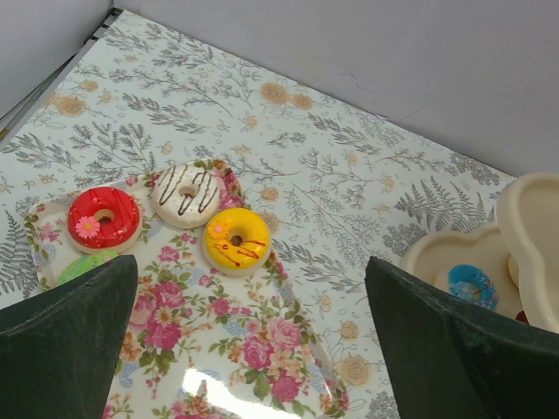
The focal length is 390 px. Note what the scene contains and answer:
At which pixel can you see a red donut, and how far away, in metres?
[103, 218], 0.360 metres

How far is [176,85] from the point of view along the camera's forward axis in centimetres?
49.8

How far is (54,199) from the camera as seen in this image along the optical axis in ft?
1.193

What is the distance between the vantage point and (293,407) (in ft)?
1.145

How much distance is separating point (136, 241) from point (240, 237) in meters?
0.103

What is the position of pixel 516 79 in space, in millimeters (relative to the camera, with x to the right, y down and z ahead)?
(280, -154, 482)

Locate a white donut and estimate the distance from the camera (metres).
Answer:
(188,192), 0.404 metres

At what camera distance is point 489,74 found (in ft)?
1.591

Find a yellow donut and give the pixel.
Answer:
(236, 240)

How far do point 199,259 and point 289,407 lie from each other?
16.1cm

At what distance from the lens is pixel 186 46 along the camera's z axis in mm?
536

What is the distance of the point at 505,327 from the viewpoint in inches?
3.28

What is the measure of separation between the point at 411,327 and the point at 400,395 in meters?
0.024

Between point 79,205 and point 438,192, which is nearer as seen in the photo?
point 79,205

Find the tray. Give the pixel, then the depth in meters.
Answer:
[244, 356], 0.358 meters

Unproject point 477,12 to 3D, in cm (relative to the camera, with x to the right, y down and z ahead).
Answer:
(21.0, -20.9, 43.2)

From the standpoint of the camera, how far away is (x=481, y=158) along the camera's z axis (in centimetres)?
59.6

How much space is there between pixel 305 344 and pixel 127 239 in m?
0.196

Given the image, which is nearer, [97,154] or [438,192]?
[97,154]

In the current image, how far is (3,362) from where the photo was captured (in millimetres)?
67

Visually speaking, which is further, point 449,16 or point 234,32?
point 234,32
